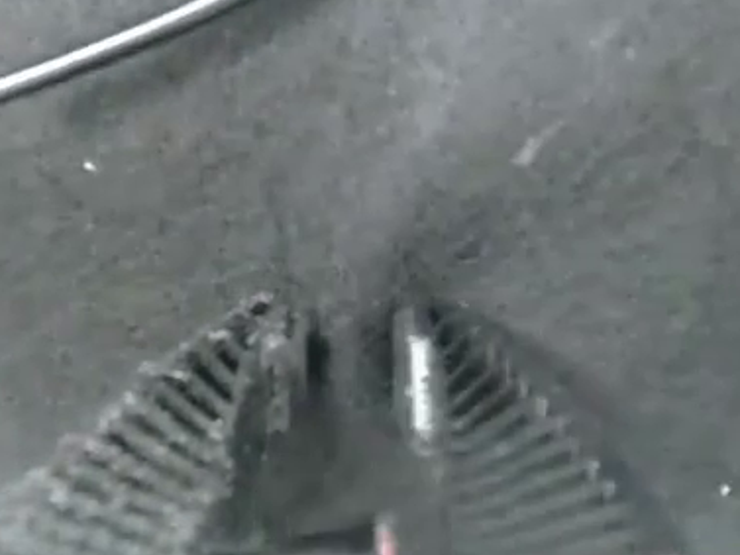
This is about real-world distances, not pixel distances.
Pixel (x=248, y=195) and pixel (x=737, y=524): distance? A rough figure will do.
4 in

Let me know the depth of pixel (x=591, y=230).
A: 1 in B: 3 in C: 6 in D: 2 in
C

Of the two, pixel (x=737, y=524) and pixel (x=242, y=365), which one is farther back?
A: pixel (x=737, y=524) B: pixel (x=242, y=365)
A

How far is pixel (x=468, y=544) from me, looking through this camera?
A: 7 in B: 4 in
B

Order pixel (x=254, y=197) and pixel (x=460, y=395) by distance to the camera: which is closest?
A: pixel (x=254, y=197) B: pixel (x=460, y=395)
B

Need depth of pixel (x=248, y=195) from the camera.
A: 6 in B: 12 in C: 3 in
A

